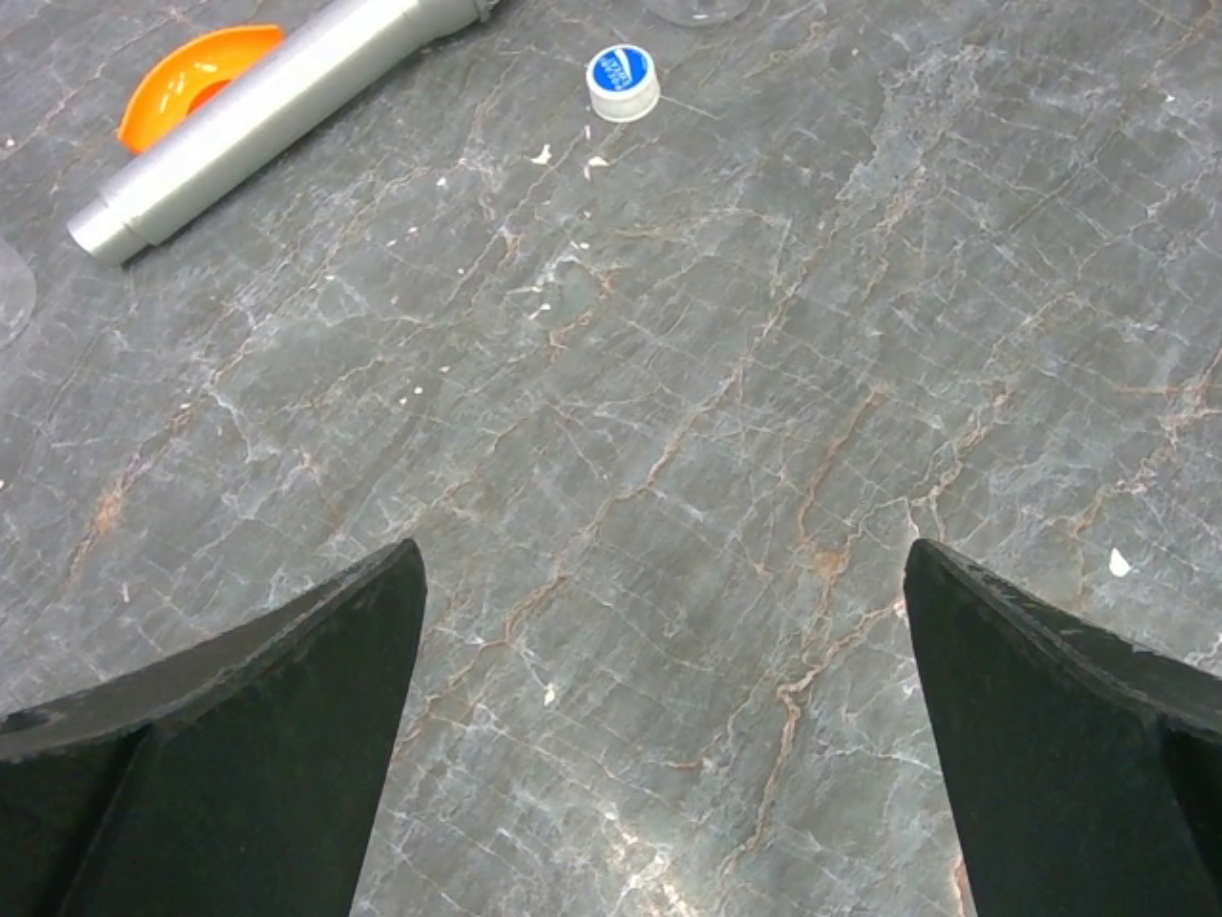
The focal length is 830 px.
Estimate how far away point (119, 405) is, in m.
0.34
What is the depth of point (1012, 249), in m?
0.32
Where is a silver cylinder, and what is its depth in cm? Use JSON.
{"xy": [361, 37], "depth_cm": 35.9}
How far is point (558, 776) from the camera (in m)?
0.27
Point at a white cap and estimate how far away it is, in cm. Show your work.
Position in the image: (625, 90)
Edge pixels: (590, 91), (656, 76)
Size in the image = sqrt((656 - 590)^2 + (91 - 76)^2) = 68 px
True size ≈ 2.8 cm
Depth = focal length * true size / size in the image = 830 * 2.8 / 68 = 34.2 cm
